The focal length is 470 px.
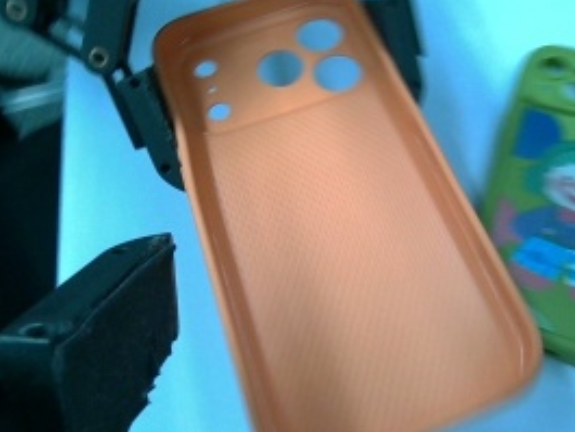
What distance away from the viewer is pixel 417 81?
0.160 meters

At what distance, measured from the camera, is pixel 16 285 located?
0.980ft

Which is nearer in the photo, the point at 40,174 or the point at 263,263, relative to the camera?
the point at 263,263

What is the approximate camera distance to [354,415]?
12.3cm

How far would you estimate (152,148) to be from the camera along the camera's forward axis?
0.519 ft

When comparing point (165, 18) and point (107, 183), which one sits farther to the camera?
point (165, 18)

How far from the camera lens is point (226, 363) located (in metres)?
0.197

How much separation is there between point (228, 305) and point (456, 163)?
0.443 ft

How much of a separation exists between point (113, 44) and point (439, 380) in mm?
135

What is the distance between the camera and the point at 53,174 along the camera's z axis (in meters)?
0.322

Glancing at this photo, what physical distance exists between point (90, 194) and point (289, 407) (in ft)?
0.551

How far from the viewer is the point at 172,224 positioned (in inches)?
9.10

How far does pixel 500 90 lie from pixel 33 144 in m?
0.301

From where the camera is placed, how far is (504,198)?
0.636ft

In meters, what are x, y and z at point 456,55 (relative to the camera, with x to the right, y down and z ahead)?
(0.091, -0.086, 0.246)

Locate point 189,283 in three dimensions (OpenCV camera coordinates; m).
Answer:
(-0.043, 0.030, 0.216)

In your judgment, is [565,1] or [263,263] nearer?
[263,263]

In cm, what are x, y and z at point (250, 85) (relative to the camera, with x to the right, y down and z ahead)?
(-1.3, -4.7, 17.3)

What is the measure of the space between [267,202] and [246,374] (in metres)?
0.056

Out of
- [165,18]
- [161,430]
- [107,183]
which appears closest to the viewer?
[161,430]

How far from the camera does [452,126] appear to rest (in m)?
0.226

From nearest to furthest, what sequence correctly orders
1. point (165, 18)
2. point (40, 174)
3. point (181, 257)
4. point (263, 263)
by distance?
point (263, 263) < point (181, 257) < point (165, 18) < point (40, 174)
